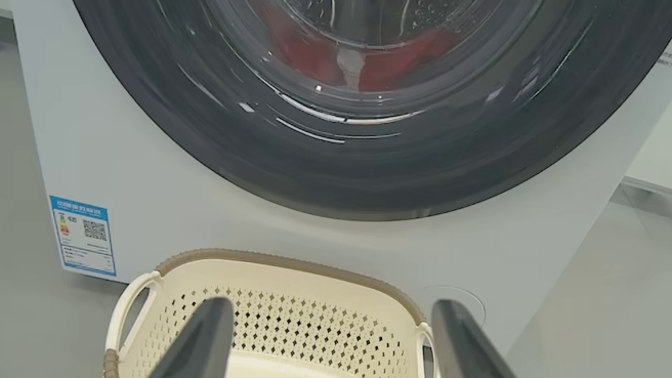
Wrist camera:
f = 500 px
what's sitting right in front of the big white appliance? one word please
basket

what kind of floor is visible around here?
grey, smooth tiled floor

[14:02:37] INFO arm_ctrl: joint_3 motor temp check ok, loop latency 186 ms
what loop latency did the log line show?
186 ms

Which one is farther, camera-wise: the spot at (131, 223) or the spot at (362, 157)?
The spot at (131, 223)

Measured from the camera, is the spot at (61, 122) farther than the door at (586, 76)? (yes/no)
Yes

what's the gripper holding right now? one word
nothing

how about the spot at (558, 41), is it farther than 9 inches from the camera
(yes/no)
Yes

